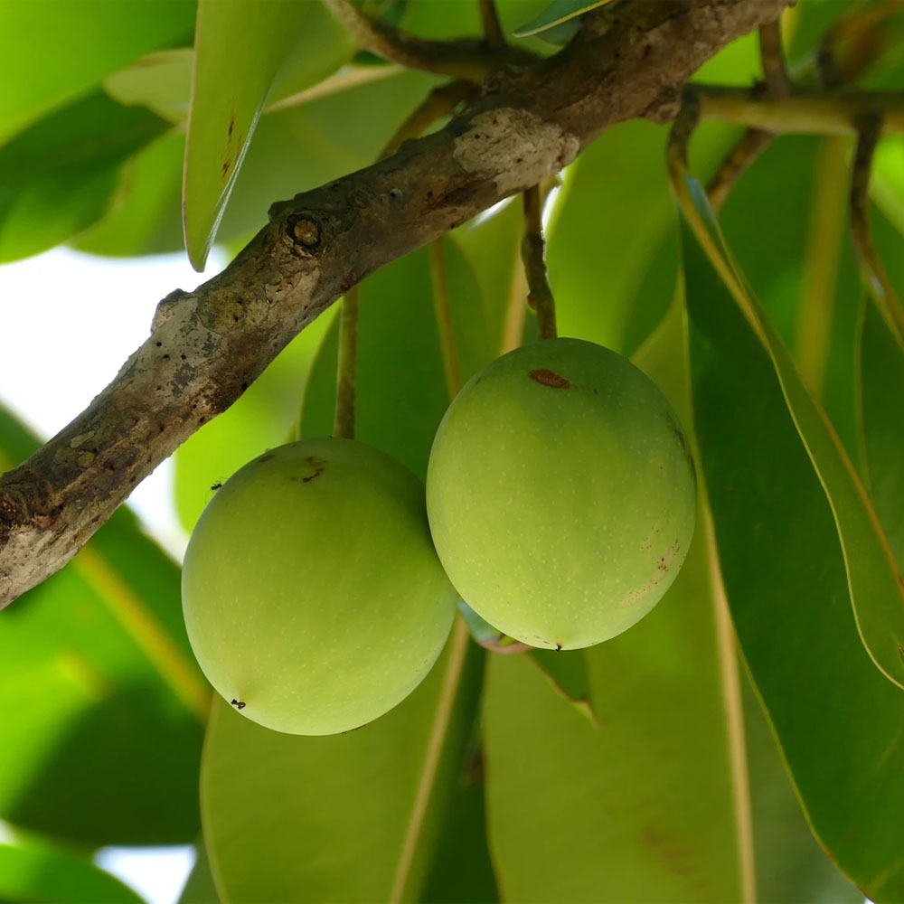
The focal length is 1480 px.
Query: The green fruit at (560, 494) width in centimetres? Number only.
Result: 6.4
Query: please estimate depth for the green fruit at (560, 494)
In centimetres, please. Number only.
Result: 34.9
